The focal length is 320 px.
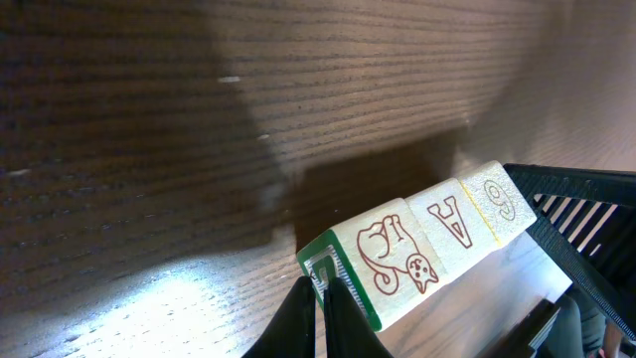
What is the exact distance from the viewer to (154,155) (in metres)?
0.073

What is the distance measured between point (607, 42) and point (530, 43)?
0.412 feet

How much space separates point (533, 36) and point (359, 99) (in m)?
0.120

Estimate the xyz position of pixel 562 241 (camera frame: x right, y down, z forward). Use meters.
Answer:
(0.100, 0.025, 0.131)

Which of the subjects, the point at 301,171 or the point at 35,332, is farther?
the point at 301,171

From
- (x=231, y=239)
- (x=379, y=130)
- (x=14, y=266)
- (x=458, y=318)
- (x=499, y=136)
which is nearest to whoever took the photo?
(x=14, y=266)

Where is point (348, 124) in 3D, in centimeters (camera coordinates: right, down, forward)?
(0.9, -1.8, 10.6)

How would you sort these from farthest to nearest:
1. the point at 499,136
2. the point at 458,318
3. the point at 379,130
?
the point at 458,318, the point at 499,136, the point at 379,130

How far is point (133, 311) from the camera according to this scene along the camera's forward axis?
0.274ft

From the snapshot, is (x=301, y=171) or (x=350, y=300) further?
(x=301, y=171)

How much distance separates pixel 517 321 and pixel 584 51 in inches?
13.57

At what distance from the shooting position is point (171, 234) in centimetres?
8.2

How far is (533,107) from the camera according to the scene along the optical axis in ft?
0.635

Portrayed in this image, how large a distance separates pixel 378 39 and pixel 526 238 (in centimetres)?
27.3

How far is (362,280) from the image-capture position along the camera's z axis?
86 mm

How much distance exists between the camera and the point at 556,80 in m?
0.200

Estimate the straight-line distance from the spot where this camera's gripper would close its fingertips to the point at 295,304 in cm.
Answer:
2.2

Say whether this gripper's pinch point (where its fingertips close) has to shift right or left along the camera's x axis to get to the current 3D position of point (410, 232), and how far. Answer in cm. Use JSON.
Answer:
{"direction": "right", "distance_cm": 2.9}

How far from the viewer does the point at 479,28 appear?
132 millimetres

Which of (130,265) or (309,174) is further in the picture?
(309,174)

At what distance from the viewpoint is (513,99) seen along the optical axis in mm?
173

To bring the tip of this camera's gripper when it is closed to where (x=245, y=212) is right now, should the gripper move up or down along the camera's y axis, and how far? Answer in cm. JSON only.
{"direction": "up", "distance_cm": 2.4}

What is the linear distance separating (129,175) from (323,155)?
5.5 centimetres

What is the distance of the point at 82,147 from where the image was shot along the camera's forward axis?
6.4cm

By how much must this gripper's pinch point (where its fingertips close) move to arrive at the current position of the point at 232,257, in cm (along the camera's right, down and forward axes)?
(-2.6, -1.0, 0.1)

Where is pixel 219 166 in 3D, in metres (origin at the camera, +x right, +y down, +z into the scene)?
(-0.026, -0.003, 0.084)

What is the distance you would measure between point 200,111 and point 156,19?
0.021 m
